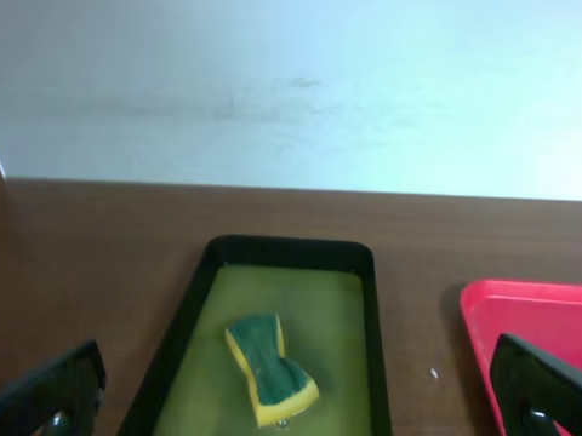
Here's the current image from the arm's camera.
Operator: What is the distance between the camera and the spot at pixel x=501, y=240?
Robot: 21 inches.
Operator: Camera distance of the spot at pixel x=39, y=299?
Robot: 17 inches.
Operator: what depth is the spot at pixel x=404, y=328 at
Robot: 16 inches.
Operator: Estimate depth: the spot at pixel x=125, y=395.
Robot: 13 inches.
Operator: Does the spot at pixel x=106, y=281 lie farther from the camera than the spot at pixel x=40, y=385?
Robot: Yes.
Operator: Could you estimate how far the spot at pixel x=267, y=268 is from the camera?
Robot: 19 inches.
